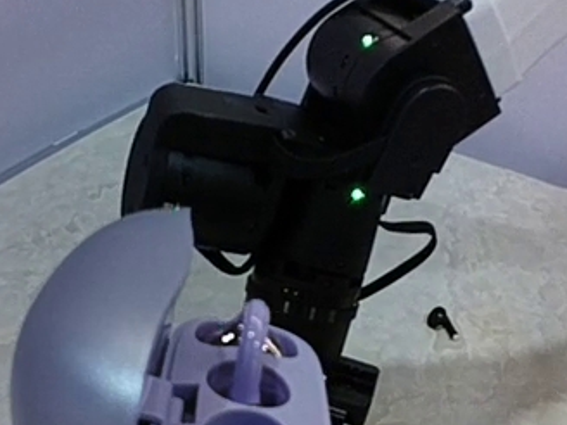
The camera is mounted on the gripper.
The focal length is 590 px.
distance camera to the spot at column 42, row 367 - 0.06 m
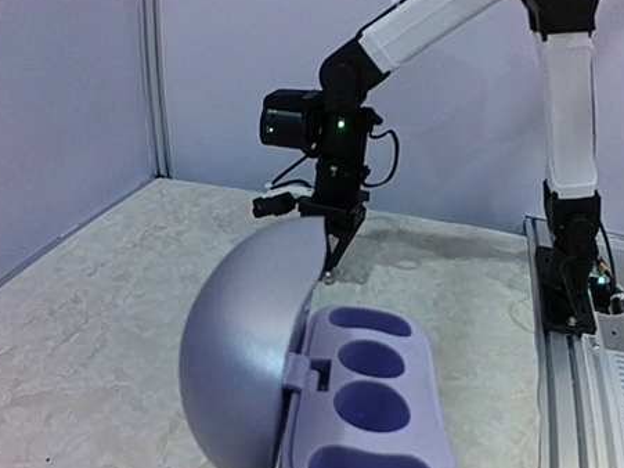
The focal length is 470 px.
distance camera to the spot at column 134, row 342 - 0.50 m
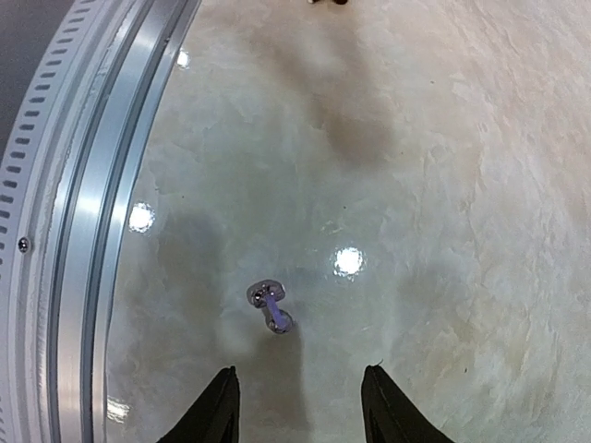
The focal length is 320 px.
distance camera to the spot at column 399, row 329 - 0.17 m
